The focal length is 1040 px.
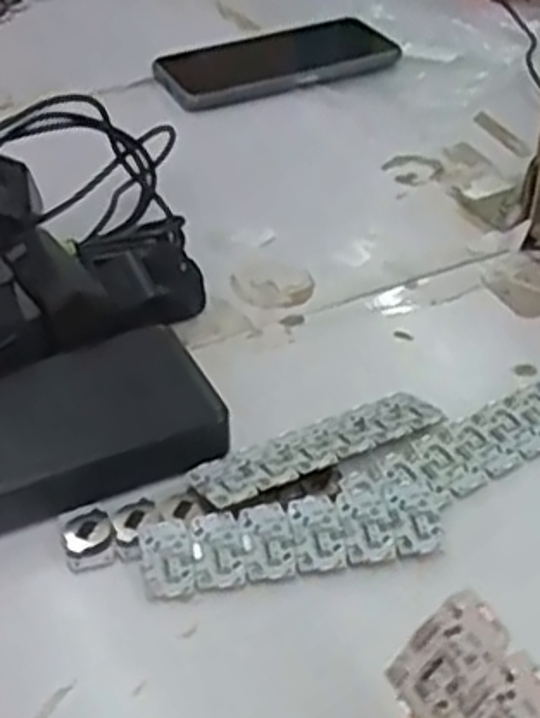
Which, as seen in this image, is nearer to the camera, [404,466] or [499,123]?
[404,466]

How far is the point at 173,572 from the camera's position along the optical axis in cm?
36.1

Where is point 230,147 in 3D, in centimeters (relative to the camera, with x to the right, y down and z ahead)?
(-2.5, -13.0, 64.6)

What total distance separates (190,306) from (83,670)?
0.680 feet

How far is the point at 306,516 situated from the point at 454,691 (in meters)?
0.161

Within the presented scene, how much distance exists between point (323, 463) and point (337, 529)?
0.033 m

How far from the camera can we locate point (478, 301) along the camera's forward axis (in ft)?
1.651

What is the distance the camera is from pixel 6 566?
0.372 metres

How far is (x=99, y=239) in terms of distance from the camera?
0.525m

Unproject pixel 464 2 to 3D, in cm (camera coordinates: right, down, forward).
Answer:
(15.3, -27.9, 82.6)

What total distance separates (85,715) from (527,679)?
0.540ft

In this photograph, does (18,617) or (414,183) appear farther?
(414,183)

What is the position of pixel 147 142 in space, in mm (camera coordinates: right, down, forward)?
(-67, -118, 568)

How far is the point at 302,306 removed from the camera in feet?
1.682

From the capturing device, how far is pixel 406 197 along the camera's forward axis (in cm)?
60.3

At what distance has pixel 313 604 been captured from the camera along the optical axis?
34.9 cm

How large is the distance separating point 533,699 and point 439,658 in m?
0.023

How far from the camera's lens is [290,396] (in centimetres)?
43.6

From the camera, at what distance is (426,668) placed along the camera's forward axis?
0.224 meters

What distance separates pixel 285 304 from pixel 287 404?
96mm

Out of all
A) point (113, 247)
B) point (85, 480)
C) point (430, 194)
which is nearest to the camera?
point (85, 480)

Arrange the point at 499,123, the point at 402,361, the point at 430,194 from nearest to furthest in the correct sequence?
the point at 402,361, the point at 430,194, the point at 499,123

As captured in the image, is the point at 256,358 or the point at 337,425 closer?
the point at 337,425
